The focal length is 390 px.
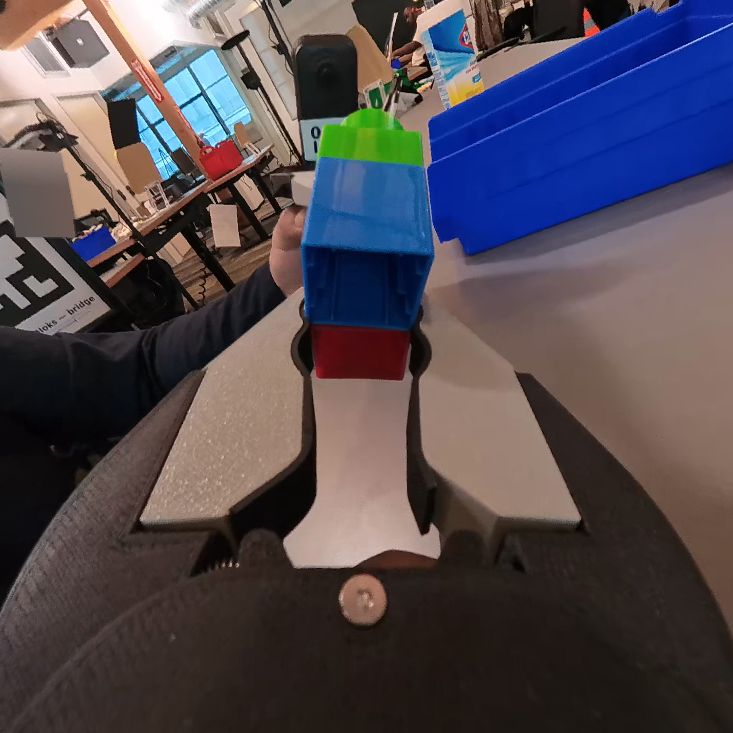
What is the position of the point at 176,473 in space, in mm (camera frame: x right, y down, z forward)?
(-34, 18, 72)

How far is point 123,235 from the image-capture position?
81.68 inches

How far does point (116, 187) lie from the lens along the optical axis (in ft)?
15.37

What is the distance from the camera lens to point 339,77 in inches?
10.12

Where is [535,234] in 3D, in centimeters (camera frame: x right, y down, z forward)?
(15.9, -12.8, 36.3)

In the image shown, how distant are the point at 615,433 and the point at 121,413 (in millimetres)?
459

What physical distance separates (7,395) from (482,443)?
0.47m

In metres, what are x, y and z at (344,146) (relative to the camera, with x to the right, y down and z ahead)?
(-0.007, -0.069, 0.116)

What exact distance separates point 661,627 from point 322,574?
0.145 feet

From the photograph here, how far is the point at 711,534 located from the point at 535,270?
221 millimetres

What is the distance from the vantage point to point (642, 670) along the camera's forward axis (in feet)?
0.16

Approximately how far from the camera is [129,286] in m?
1.82

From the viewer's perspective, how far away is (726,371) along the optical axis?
19.5 cm

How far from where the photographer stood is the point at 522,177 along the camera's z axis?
0.32 metres

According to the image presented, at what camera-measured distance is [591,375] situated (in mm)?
228

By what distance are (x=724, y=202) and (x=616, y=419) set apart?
211mm

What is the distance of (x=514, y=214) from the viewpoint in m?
0.35

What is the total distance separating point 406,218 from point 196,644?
0.09 metres
